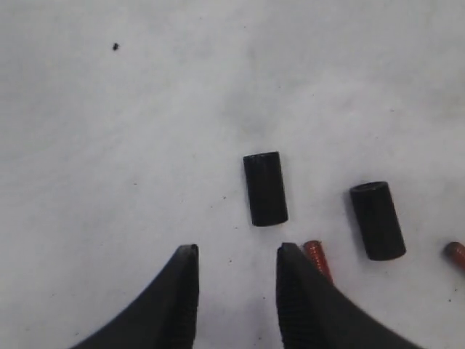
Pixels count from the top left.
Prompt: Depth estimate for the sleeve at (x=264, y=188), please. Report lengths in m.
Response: Around 0.173 metres

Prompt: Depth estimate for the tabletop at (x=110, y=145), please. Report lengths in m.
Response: Around 0.186 metres

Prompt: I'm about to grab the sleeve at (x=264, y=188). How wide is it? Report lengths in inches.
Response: Around 0.7 inches

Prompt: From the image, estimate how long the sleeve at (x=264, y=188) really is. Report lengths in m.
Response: Around 0.036 metres

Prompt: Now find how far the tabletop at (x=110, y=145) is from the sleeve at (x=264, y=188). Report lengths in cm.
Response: Around 8.4 centimetres

